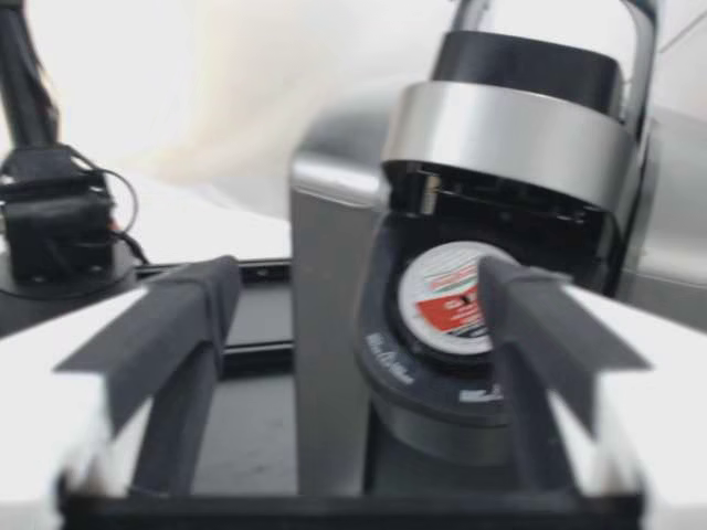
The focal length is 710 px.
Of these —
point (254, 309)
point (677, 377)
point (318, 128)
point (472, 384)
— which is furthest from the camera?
point (254, 309)

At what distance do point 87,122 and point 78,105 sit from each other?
0.076 feet

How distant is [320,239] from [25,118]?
303 mm

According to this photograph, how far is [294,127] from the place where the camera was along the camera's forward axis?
0.880 meters

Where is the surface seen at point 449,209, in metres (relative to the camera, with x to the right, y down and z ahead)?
(0.044, -0.029, 0.314)

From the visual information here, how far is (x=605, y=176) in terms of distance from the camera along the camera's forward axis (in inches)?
10.19

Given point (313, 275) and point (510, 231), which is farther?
point (313, 275)

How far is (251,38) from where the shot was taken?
2.740ft

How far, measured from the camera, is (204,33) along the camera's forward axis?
84.0 cm

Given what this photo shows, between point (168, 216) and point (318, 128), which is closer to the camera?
point (318, 128)

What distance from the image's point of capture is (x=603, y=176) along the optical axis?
10.16 inches

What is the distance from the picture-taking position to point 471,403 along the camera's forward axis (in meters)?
0.266

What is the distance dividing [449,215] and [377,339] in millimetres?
67

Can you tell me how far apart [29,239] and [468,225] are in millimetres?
397

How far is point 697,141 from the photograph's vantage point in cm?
37.2

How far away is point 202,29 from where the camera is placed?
2.750 feet

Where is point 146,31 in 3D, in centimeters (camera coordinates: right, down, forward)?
(-24.7, -29.5, 84.9)

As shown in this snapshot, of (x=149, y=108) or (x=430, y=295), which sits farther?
(x=149, y=108)

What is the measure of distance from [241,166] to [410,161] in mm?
674

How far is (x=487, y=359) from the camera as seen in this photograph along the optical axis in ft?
0.872

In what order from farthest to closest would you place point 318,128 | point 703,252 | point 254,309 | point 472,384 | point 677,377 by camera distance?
point 254,309 > point 318,128 > point 703,252 > point 472,384 > point 677,377

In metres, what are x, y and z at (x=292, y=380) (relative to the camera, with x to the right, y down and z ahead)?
(-0.055, 0.099, 0.660)

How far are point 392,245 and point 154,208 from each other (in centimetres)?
68.0
